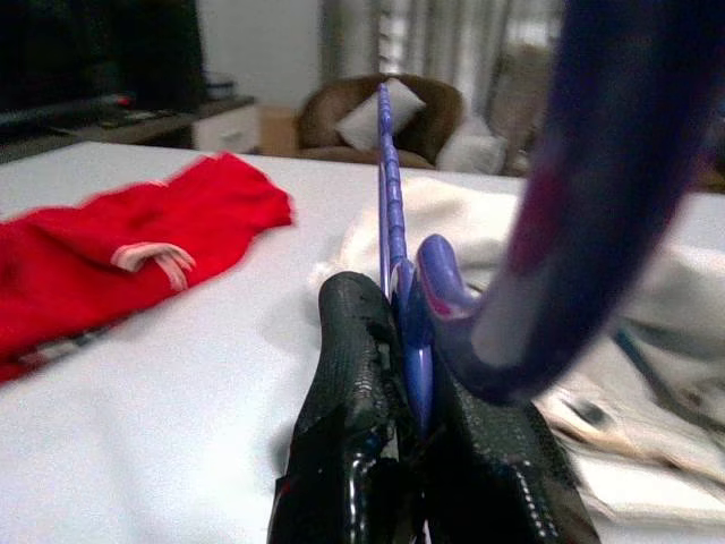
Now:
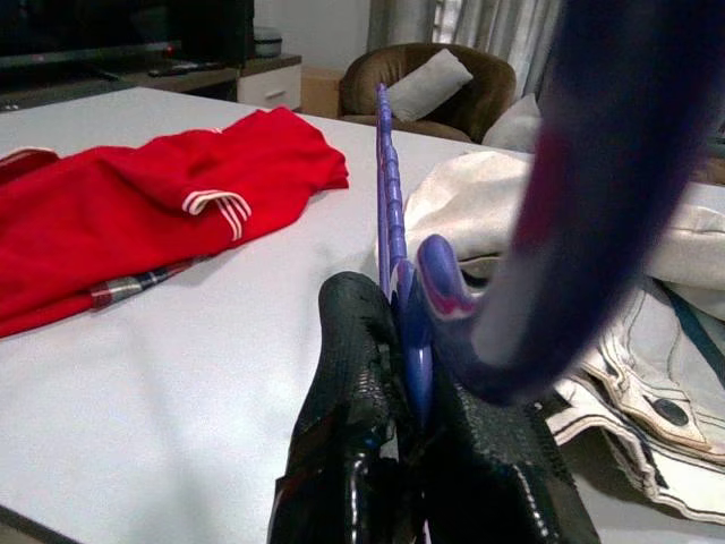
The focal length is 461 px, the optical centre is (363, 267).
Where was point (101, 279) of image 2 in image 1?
[30, 343]
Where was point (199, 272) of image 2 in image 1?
[139, 324]
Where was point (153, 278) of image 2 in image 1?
[88, 335]
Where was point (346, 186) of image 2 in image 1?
[290, 224]
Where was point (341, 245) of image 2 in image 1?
[285, 283]
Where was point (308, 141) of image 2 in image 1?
[252, 184]
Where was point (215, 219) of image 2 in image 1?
[153, 271]
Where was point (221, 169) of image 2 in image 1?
[161, 219]
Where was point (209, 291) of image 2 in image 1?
[148, 344]
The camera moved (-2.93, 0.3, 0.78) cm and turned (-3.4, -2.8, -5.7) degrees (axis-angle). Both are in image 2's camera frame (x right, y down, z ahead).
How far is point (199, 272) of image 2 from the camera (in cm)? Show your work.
Same point in image 1: (139, 324)
Lens distortion: small
Without the rotation = (139, 324) rotated by (3.4, 2.8, 5.7) degrees = (164, 275)
Parallax in x = 164 − 199 = -35 px
Pixels from centre = 164 − 363 = -199 px
Depth = (focal length × move right − pixels from centre × move ahead) ÷ parallax = (461 × (-2.93) − (-199) × 0.78) ÷ (-35) = (-1350.73 − (-155.22)) ÷ (-35) = -1195.51 ÷ (-35) = 34.2 cm
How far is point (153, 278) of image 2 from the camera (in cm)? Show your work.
Same point in image 1: (88, 335)
Lens distortion: small
Without the rotation = (88, 335) rotated by (3.4, 2.8, 5.7) degrees = (115, 280)
Parallax in x = 115 − 153 = -38 px
Pixels from centre = 115 − 363 = -248 px
Depth = (focal length × move right − pixels from centre × move ahead) ÷ parallax = (461 × (-2.93) − (-248) × 0.78) ÷ (-38) = (-1350.73 − (-193.44)) ÷ (-38) = -1157.29 ÷ (-38) = 30.5 cm
